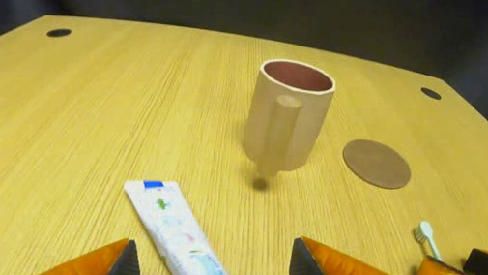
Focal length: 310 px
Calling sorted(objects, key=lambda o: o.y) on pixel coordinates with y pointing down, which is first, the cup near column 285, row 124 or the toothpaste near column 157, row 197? The cup.
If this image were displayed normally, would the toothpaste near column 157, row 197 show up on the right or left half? Left.
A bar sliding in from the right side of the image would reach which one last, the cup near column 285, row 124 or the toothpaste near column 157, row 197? The toothpaste.
